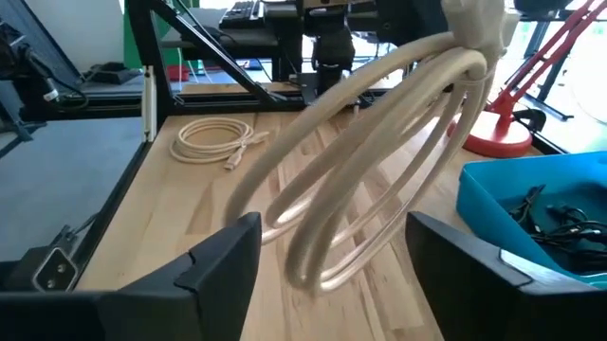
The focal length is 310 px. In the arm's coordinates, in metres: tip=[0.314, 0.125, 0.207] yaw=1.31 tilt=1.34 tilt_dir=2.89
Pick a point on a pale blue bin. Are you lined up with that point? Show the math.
Pale blue bin: pixel (496, 180)
Going straight down, the gripper lands at: (339, 222)
Error right in the image ≈ 0.252 m
Error up in the image ≈ 0.277 m
Image right, in the arm's axes = (cos(yaw), sin(yaw)) = (cos(1.31), sin(1.31)) = (0.258, 0.966)
Image up, in the arm's axes = (-sin(yaw), cos(yaw)) = (-0.966, 0.258)
Move = error right × image right + error up × image up = 0.252 × (0.258, 0.966) + 0.277 × (-0.966, 0.258) = (-0.203, 0.315) m
Target = tip + move = (0.314, 0.125) + (-0.203, 0.315) = (0.111, 0.440) m
Distance to move = √((-0.203)² + 0.315²) = 0.375 m
Lined up (within 0.02 m)? 0.375 ≥ 0.02, so no
